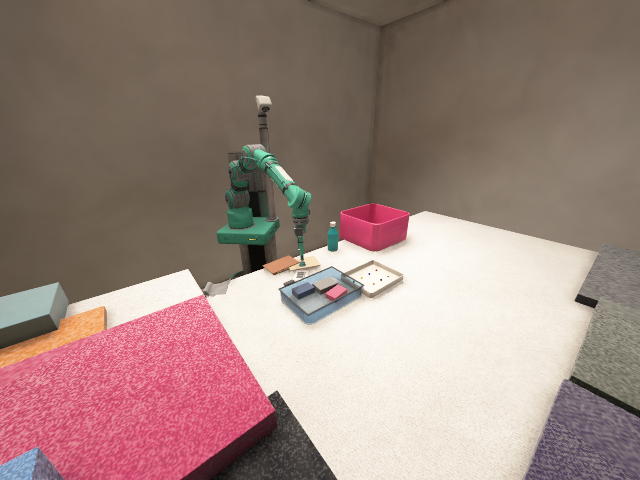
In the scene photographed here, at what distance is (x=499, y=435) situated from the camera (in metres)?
0.534

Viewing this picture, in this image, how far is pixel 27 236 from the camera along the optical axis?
152.6cm

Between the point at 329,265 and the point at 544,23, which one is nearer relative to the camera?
the point at 329,265

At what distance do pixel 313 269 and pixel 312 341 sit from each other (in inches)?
17.45

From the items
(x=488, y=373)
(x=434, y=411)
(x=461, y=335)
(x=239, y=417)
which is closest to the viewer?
(x=239, y=417)

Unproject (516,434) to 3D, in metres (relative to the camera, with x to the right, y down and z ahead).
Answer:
(0.423, 0.418, 0.535)

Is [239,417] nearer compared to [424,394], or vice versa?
[239,417]

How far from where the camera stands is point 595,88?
165.0cm

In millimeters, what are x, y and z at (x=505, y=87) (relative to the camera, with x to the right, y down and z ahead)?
(1495, -1229, 2005)

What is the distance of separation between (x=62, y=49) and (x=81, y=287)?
1.473m

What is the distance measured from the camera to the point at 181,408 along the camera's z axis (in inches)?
14.91

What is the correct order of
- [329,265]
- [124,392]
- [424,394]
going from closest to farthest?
[124,392] < [424,394] < [329,265]

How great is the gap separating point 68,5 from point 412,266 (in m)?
2.304

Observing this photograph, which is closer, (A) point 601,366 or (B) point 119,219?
(A) point 601,366

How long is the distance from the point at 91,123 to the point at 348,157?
227.5 cm

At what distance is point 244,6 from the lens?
6.098ft

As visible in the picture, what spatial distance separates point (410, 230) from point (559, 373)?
1.052 metres

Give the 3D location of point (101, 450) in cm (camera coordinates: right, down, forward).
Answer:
(-29.0, 27.9, 33.0)

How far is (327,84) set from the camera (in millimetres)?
2491

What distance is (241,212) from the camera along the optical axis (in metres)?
1.504

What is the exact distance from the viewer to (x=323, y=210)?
2.974 meters

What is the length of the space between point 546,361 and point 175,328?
975 mm

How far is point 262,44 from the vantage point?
2.013 meters
